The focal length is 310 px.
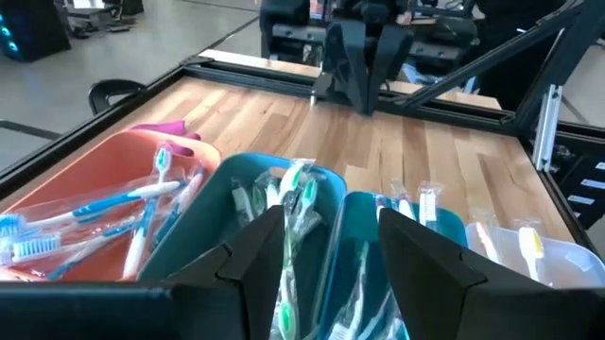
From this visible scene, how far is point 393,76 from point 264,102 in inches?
16.14

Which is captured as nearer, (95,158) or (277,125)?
(95,158)

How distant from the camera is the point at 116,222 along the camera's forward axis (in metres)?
0.308

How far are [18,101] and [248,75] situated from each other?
8.720 feet

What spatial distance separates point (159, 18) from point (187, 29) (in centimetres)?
71.5

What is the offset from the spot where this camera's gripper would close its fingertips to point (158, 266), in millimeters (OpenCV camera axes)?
(-132, 59, 144)

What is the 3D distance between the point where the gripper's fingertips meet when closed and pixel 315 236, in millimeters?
265

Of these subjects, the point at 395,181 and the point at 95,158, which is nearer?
the point at 95,158

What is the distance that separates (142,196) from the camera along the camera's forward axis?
1.083 ft

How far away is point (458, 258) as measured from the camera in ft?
0.222

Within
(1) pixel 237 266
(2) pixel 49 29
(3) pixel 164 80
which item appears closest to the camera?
(1) pixel 237 266

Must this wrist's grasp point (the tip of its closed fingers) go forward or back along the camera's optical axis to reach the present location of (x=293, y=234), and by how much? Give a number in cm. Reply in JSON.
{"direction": "forward", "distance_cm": 20.5}

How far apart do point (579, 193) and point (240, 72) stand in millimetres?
793

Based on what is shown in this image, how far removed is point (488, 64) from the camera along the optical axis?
55.3cm

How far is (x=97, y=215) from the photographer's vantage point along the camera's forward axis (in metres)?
0.295

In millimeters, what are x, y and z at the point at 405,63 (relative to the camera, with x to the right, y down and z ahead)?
(98, -107, 298)

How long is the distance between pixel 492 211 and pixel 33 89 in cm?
336.4

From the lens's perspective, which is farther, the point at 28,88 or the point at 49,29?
the point at 49,29

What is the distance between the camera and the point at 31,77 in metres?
2.674

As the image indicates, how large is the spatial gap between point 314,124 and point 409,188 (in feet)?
0.739

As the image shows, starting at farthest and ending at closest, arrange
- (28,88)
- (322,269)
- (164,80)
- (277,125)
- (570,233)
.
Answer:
1. (28,88)
2. (164,80)
3. (277,125)
4. (570,233)
5. (322,269)

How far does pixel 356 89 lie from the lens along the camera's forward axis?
0.257 m

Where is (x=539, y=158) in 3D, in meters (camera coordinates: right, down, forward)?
(0.419, -0.027, 0.541)

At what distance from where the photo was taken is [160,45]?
11.562ft

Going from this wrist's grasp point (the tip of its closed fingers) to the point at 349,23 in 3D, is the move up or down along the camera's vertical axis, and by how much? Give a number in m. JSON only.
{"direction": "up", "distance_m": 0.150}

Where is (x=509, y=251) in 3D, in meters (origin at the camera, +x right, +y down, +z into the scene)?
(0.204, 0.078, 0.302)

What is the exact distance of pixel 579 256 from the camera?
313mm
